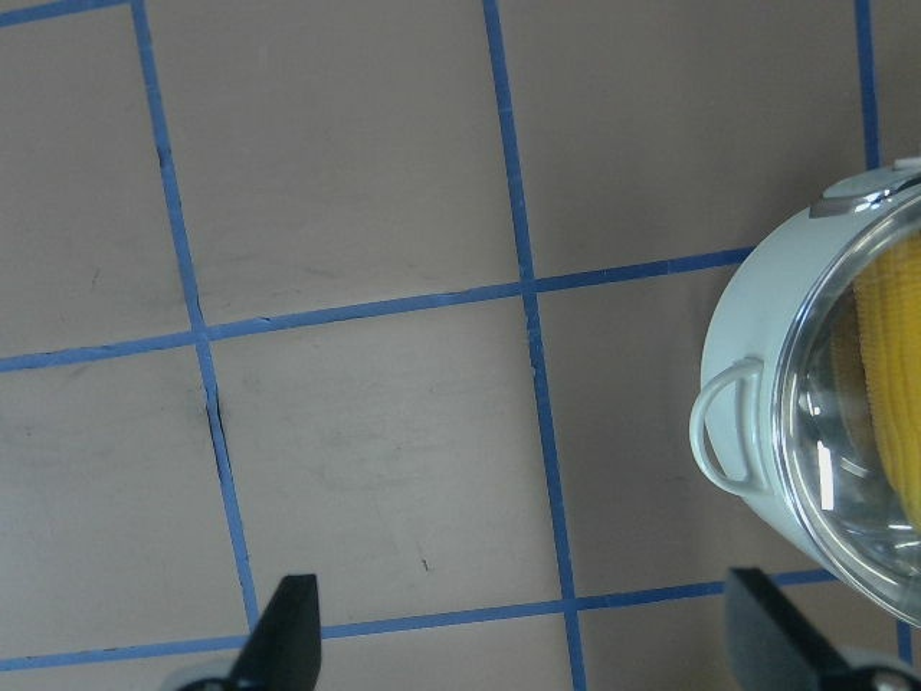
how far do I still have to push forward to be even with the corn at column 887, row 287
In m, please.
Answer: 0.215 m.
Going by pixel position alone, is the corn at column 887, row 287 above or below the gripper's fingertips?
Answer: Above.
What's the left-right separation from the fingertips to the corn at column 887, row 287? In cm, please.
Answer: 22.2 cm to the right.
